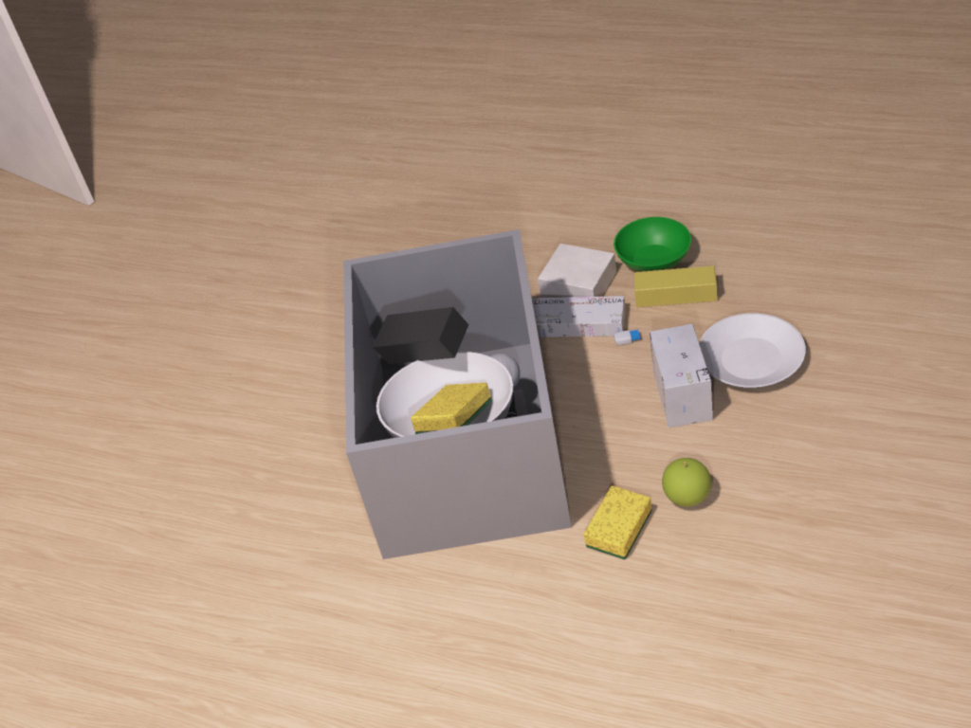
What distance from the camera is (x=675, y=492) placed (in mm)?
1726

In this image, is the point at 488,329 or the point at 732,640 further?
the point at 488,329

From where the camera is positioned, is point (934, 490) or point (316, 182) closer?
point (934, 490)

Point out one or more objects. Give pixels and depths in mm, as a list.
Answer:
- block (421, 336): 1781 mm
- plate (752, 350): 1943 mm

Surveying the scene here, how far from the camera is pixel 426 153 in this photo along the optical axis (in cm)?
244.5

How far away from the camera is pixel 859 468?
1.76m

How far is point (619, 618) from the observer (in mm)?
1650

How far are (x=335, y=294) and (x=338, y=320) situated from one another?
6.9 centimetres

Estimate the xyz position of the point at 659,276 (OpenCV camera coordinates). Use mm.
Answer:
(272, -137, 2042)

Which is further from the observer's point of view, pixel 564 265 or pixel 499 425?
pixel 564 265

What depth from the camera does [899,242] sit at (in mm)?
2067

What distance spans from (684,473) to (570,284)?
17.58 inches

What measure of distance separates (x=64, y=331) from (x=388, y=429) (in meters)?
0.80

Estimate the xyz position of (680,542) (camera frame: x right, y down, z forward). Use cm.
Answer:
(25.7, 23.5, 171.9)

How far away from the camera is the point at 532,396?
1.95 metres

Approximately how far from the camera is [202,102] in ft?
8.86

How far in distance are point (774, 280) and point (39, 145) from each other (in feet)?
4.53

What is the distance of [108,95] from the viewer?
278.1cm
